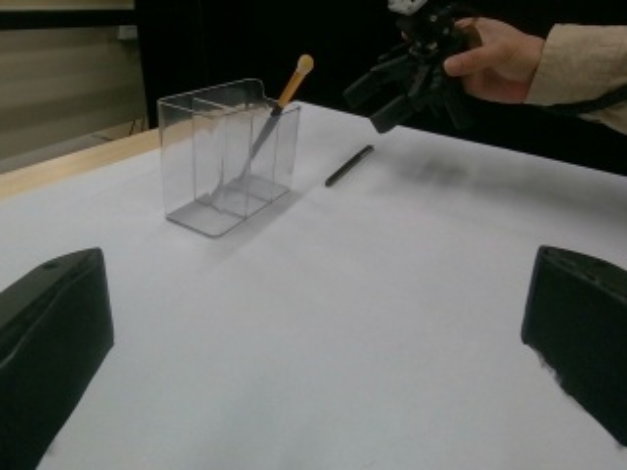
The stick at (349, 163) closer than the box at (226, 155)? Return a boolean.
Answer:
False
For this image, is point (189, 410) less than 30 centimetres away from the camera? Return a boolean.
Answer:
True
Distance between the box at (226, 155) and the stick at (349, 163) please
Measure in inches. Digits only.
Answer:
8.8
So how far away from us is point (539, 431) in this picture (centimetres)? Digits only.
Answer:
22.6
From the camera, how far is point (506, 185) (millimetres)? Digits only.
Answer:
515
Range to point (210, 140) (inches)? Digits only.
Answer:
12.0
